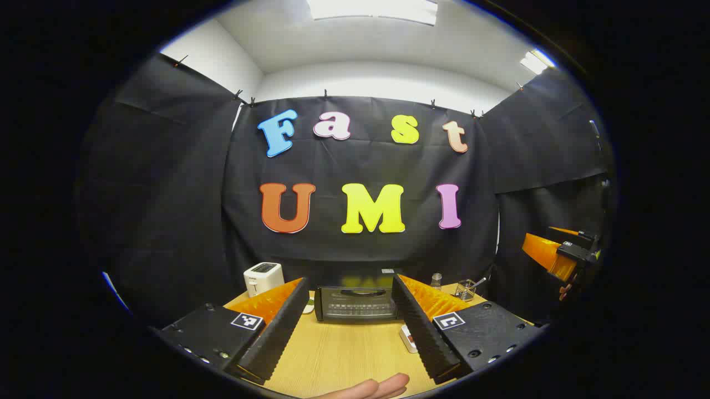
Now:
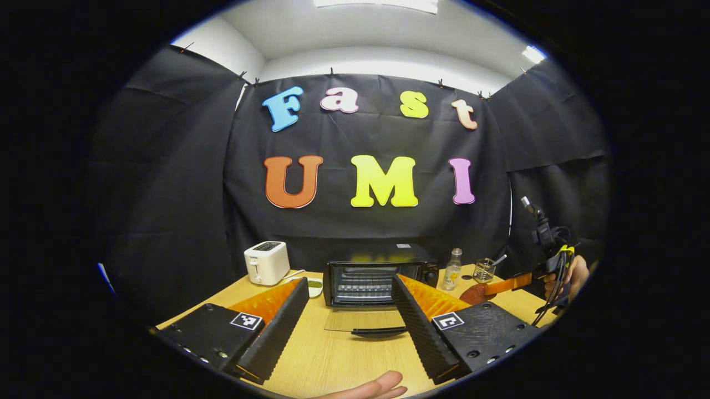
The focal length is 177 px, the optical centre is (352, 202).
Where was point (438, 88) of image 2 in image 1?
[430, 109]
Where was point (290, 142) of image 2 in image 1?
[284, 169]
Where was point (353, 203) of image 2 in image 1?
[343, 229]
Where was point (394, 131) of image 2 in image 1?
[384, 157]
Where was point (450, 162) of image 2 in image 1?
[438, 188]
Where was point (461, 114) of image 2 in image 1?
[452, 137]
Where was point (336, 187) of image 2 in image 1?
[328, 214]
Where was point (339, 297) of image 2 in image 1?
[328, 315]
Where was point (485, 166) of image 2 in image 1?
[473, 190]
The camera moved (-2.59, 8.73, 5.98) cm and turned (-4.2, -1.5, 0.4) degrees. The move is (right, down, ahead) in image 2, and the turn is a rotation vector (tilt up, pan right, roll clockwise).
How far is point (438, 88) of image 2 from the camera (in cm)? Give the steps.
Same point in image 1: (430, 109)
Lens distortion: too large to triangulate
Depth ≈ 86.1 cm
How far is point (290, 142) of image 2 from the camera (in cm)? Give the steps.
Same point in image 1: (284, 169)
Lens distortion: too large to triangulate
Depth ≈ 87.4 cm
